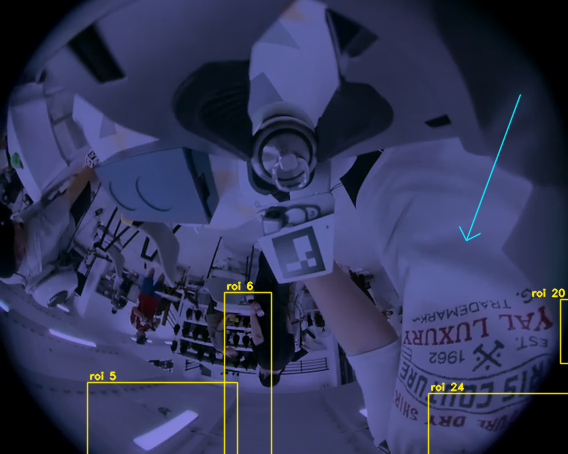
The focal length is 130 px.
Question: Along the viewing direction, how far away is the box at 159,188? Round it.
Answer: 7 inches

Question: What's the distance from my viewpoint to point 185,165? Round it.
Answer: 6 inches

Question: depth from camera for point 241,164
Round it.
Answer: 7 inches

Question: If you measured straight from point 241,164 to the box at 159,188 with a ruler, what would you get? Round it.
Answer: 6 inches

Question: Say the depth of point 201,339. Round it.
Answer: 82 inches

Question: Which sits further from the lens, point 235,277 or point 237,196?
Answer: point 235,277

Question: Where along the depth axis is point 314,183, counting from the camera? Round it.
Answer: 6 inches

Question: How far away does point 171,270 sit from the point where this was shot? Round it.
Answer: 25 inches

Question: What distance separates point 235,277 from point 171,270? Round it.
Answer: 32 inches

